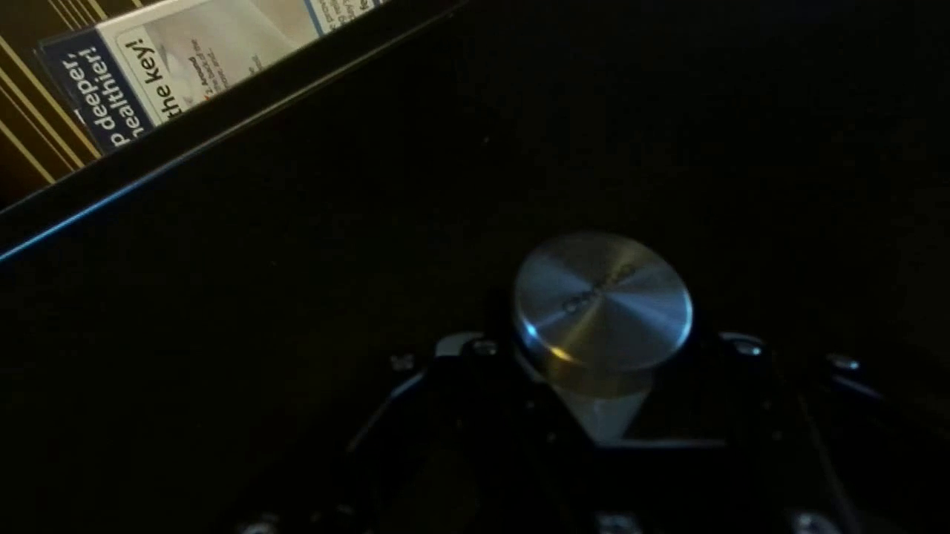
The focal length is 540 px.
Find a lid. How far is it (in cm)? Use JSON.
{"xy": [602, 305], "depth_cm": 13.2}
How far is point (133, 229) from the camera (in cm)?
23.8
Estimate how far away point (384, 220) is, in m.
0.26
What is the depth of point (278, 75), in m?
0.23
